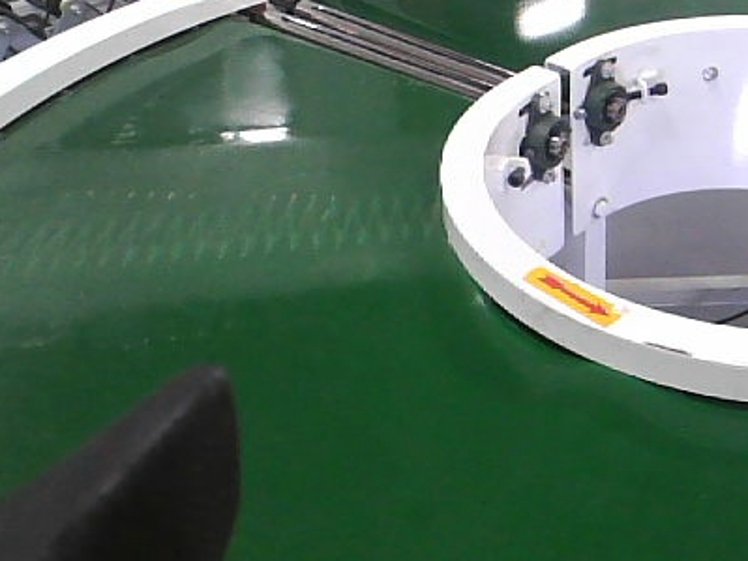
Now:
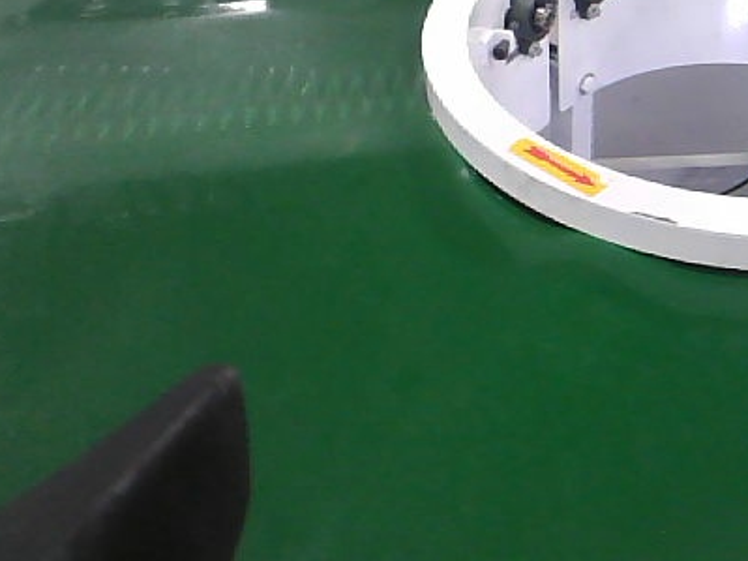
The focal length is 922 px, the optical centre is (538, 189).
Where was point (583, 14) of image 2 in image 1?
[597, 141]
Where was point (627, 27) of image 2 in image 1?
[639, 153]
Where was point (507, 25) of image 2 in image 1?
[522, 152]
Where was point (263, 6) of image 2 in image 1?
[287, 134]
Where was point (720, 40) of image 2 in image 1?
[731, 166]
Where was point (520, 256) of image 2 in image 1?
[534, 386]
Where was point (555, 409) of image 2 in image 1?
[570, 549]
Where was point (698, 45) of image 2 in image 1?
[709, 172]
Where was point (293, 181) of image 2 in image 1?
[311, 307]
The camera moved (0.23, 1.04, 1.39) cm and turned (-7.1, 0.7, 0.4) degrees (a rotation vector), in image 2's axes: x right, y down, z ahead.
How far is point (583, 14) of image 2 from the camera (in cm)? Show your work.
Match in image 1: (597, 141)
Lens distortion: small
Corrected for the turn = (597, 141) rotated by (7.1, -0.7, -0.4) degrees = (586, 25)
Disparity in y = 25 − 14 = 11 px
Pixels from centre = 25 − 189 = -164 px
Depth = (focal length × move down − pixels from centre × move ahead) / disparity = (922 × 1.04 − (-164) × 1.39) / 11 = (958.88 − (-227.96)) / 11 = 1186.84 / 11 = 107.9 cm
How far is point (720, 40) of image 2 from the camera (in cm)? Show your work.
Match in image 1: (731, 166)
Lens distortion: small
Corrected for the turn = (731, 166) rotated by (7.1, -0.7, -0.4) degrees = (721, 50)
Disparity in y = 50 − 40 = 10 px
Pixels from centre = 50 − 189 = -139 px
Depth = (focal length × move down − pixels from centre × move ahead) / disparity = (922 × 1.04 − (-139) × 1.39) / 10 = (958.88 − (-193.21)) / 10 = 1152.09 / 10 = 115.2 cm
